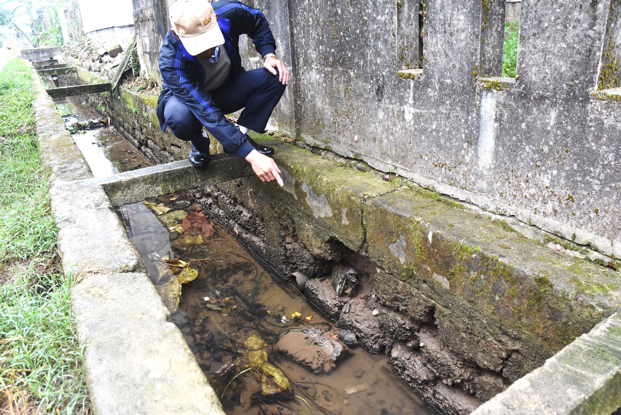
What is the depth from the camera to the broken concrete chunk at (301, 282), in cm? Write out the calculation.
Edge pixels: (292, 273), (308, 280)
Real size parallel to the image plane ≈ 13.6 cm
Size in the image = √((308 − 292)² + (280 − 273)²) = 17 px
Focal length ≈ 450 px
Distance from the camera = focal length × real size ÷ size in the image = 450 × 13.6 ÷ 17 = 360.0 cm
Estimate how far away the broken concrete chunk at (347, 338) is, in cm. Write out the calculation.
Edge pixels: (337, 334), (357, 341)
Real size parallel to the image plane ≈ 13.8 cm
Size in the image = √((357 − 337)² + (341 − 334)²) = 21 px
Distance from the camera = focal length × real size ÷ size in the image = 450 × 13.8 ÷ 21 = 295.7 cm
